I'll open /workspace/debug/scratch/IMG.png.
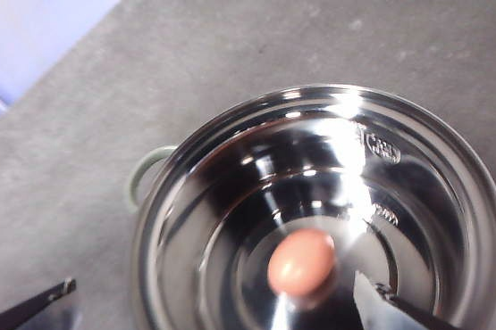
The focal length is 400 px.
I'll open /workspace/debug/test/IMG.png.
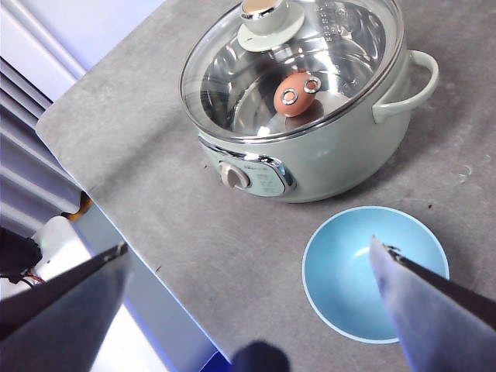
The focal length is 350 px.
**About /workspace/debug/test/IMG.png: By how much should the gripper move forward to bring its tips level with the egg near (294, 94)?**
Around 230 mm forward.

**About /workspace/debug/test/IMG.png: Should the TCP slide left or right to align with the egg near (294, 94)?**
Going by the photo, right.

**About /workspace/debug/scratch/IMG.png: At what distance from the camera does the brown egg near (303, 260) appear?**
Somewhere near 298 mm.

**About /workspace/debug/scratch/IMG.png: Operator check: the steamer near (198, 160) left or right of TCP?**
Looks like left.

